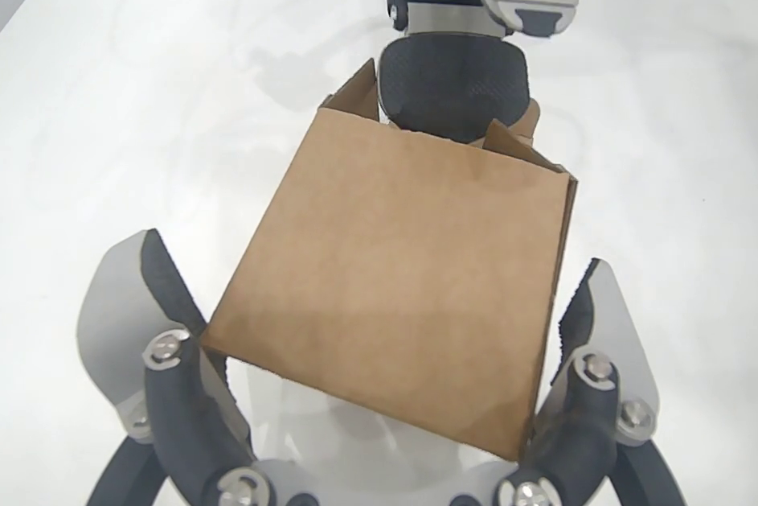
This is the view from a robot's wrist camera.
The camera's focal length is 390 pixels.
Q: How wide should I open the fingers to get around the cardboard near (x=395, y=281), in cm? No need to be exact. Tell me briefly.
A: 8 cm or so.
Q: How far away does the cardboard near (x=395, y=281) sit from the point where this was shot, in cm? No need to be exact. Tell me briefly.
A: Roughly 10 cm from the viewpoint.
